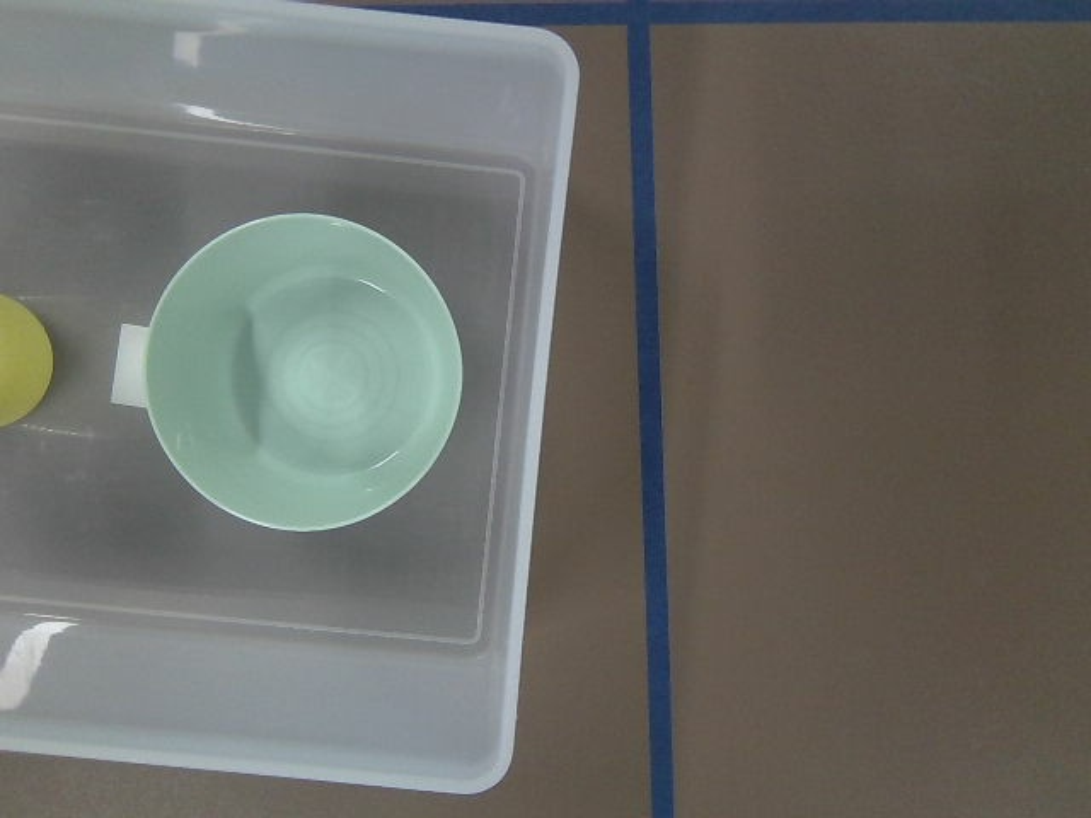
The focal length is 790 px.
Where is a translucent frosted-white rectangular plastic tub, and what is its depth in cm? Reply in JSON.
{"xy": [183, 634], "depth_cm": 34.1}
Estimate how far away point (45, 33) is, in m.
0.28
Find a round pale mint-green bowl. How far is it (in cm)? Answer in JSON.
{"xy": [304, 365], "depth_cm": 34.4}
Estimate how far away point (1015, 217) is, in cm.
35.4
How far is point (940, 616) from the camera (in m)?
0.35
